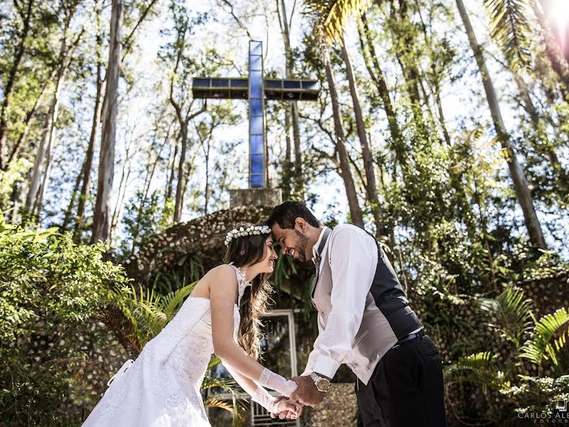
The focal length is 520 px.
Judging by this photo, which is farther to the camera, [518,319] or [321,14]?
[321,14]

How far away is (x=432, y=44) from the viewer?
15.5 metres

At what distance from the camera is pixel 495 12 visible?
28.2 ft

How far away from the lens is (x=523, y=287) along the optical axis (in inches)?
321

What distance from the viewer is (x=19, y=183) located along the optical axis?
2478 cm

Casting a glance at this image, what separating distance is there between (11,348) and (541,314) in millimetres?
7229

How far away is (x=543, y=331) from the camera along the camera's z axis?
6.07 m

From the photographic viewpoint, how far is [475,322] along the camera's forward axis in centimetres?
805

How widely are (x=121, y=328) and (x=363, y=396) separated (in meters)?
4.01

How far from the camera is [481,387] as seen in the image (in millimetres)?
7547

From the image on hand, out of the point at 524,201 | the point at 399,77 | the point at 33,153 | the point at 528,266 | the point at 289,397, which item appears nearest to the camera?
the point at 289,397

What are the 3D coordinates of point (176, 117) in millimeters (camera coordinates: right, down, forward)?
(-5191, -4580, 24755)

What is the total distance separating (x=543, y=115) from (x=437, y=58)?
7.96 metres

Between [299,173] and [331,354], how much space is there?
13.5 metres

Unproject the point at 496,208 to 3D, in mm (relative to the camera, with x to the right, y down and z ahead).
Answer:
(5835, -127, 14124)

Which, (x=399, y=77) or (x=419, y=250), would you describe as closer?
(x=419, y=250)

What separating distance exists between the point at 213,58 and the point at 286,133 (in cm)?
432

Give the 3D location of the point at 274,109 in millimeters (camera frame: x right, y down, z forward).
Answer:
(-365, -3945, 19676)

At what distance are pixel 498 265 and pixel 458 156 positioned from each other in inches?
97.8

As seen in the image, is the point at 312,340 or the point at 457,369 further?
the point at 312,340

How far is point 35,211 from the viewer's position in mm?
18336

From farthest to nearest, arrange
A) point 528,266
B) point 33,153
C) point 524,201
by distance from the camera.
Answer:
1. point 33,153
2. point 524,201
3. point 528,266

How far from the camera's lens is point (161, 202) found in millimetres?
21770
